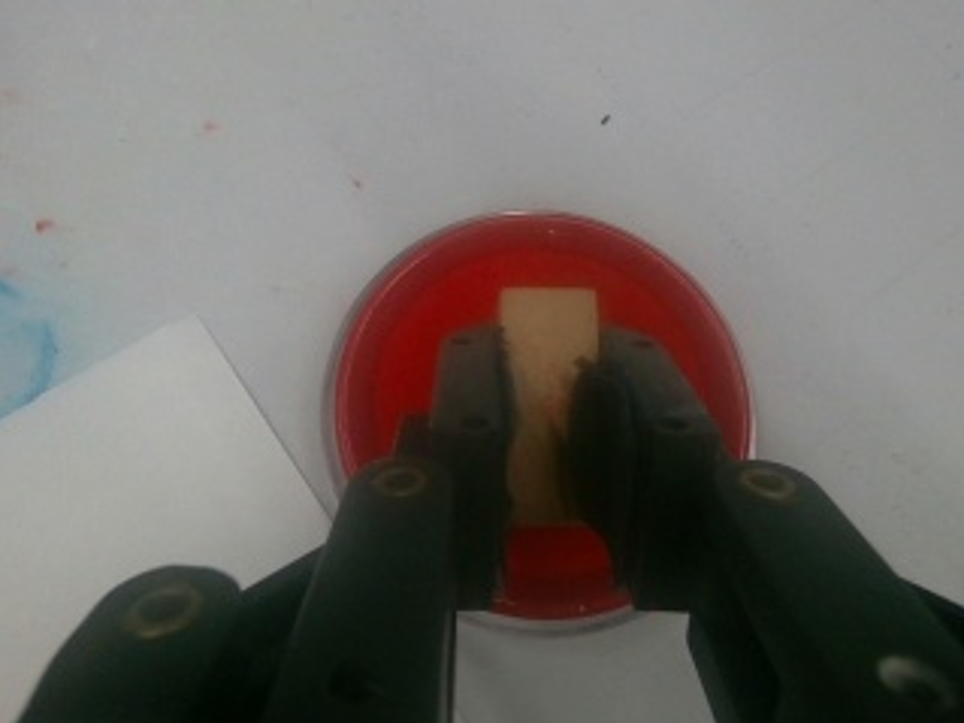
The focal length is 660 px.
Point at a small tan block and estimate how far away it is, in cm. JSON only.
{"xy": [548, 364], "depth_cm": 9.7}
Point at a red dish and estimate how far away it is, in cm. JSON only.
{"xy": [424, 313], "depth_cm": 12.6}
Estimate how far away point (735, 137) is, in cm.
15.9
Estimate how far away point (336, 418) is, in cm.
11.8
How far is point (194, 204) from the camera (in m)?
0.145
